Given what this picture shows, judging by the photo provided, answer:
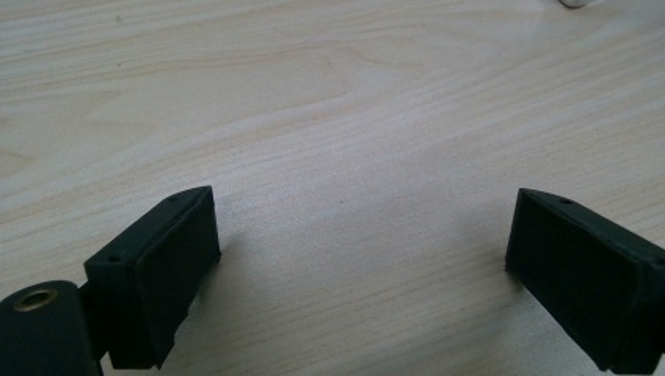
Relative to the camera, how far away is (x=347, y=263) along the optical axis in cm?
10.1

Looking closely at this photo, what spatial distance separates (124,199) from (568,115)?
16.0 cm

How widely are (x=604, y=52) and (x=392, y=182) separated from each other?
113 mm

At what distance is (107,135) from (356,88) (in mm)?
93

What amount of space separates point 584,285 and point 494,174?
5.7 cm

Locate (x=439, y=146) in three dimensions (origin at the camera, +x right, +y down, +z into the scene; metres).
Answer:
(0.038, -0.015, 0.120)

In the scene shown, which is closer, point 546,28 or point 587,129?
point 587,129

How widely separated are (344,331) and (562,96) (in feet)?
0.394

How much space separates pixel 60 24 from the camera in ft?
0.487

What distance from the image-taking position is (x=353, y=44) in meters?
0.143

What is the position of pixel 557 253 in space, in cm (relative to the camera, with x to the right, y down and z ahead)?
(4.7, 1.3, 7.0)

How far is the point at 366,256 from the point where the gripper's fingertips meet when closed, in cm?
1.7

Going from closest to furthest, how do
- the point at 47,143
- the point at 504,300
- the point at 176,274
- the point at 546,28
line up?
the point at 176,274, the point at 504,300, the point at 47,143, the point at 546,28

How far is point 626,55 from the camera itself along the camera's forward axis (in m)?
0.141

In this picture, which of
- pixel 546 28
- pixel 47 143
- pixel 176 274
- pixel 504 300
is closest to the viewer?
pixel 176 274

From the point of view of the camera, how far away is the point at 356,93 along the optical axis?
0.429ft

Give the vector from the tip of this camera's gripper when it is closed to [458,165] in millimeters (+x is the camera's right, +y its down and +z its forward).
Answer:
(34, -15, 3)

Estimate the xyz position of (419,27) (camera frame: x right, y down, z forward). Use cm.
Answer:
(3.8, -7.0, 14.8)

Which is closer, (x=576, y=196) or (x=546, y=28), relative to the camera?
(x=576, y=196)

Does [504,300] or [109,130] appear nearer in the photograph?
[504,300]

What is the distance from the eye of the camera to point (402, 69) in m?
0.136

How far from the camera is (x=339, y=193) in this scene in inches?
4.40

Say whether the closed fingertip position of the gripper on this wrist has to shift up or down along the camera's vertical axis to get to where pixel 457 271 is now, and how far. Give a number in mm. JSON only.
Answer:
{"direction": "down", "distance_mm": 17}

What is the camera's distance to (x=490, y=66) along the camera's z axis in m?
0.138

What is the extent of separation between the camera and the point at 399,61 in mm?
138

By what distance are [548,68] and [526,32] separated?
22 mm

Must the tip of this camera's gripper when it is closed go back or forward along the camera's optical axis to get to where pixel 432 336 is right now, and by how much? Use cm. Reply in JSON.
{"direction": "back", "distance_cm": 2.1}
